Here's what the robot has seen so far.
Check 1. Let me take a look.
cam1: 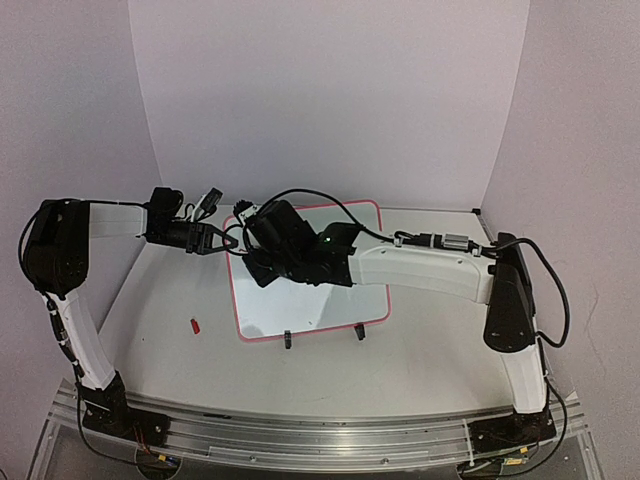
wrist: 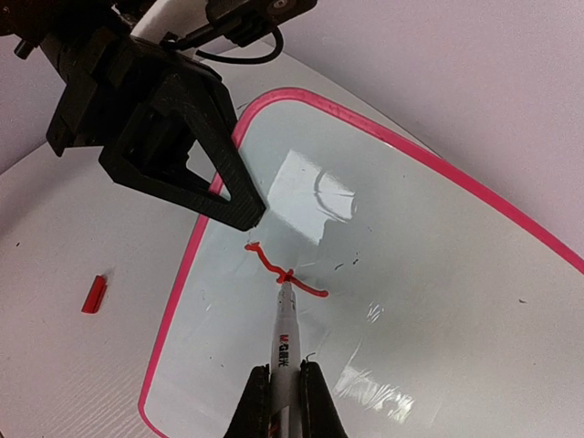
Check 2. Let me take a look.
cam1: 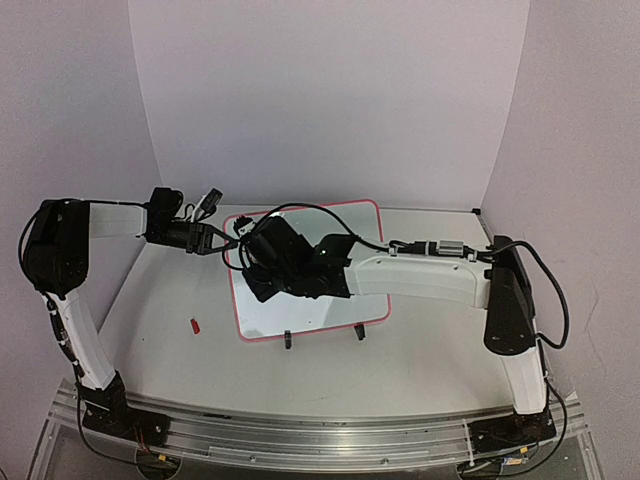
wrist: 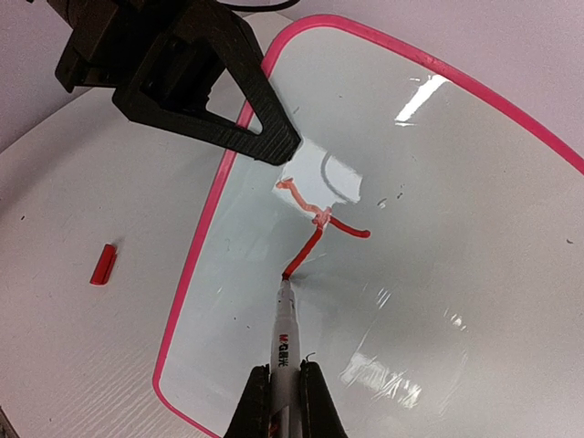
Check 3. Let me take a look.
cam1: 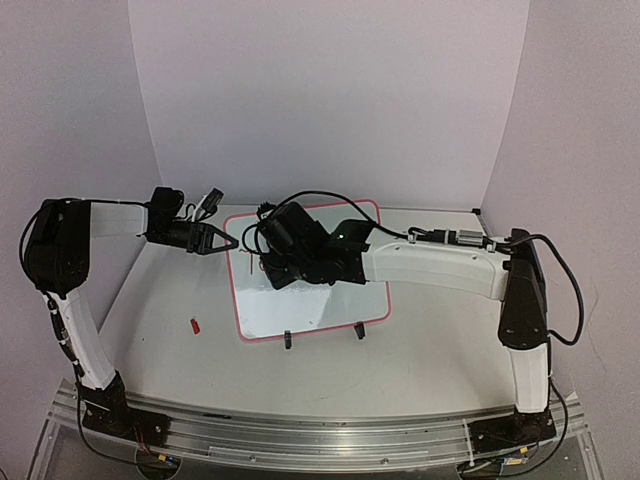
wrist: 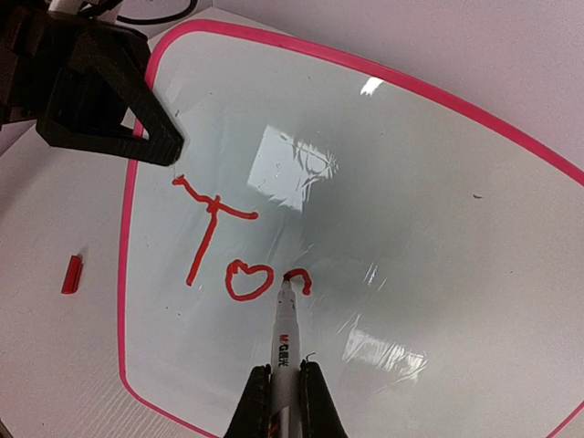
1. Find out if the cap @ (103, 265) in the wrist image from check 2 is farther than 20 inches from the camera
nope
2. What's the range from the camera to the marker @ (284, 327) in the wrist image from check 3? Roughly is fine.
The marker @ (284, 327) in the wrist image from check 3 sits about 4 inches away.
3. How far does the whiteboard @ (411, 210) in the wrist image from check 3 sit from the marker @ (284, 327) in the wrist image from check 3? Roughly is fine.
roughly 3 inches
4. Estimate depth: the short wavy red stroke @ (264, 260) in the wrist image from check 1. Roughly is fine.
Close to 6 inches.
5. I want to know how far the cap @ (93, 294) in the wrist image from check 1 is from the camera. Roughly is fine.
The cap @ (93, 294) in the wrist image from check 1 sits about 11 inches away.
